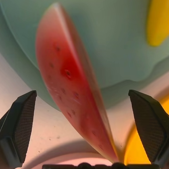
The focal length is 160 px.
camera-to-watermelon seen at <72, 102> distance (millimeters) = 111
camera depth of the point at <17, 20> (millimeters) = 133
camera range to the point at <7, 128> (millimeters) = 78
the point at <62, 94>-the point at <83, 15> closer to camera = point at <62, 94>
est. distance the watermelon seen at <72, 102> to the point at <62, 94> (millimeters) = 11
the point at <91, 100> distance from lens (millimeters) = 100
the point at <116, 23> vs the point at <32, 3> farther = point at <116, 23>
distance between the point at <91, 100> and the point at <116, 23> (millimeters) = 99
